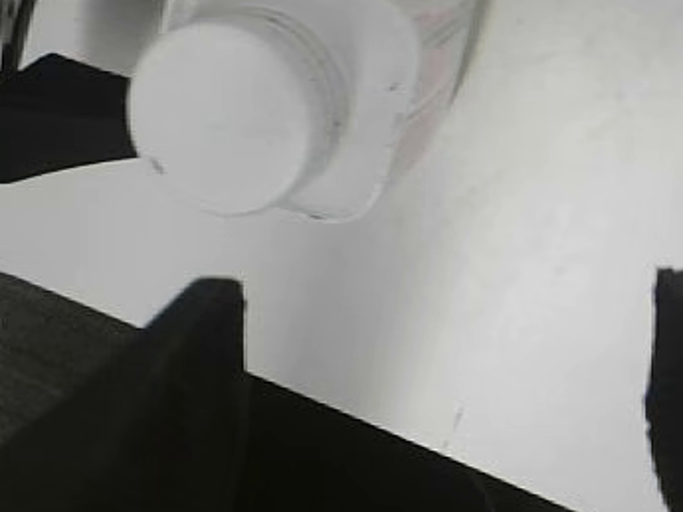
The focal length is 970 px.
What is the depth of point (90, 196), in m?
0.352
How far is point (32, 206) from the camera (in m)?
0.359
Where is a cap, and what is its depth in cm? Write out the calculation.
Position in the image: (240, 105)
Endpoints: (165, 34), (309, 178)
Size in the image = √((309 − 165)² + (178 − 34)²) = 204 px
Actual size ≈ 3.9 cm
Distance from the camera = focal length × actual size / size in the image = 970 × 3.9 / 204 = 18.5 cm
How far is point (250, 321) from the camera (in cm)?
35.0
